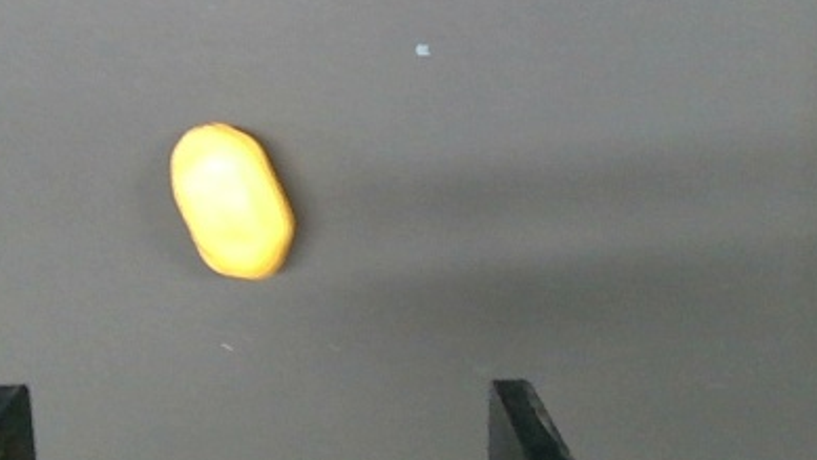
Prompt: need width of the potato
Tell me briefly.
Response: Maybe 0.057 metres.

Prompt: How long is the potato, as best you can tell? Tell me briefly.
Response: Around 0.095 metres, longest side.

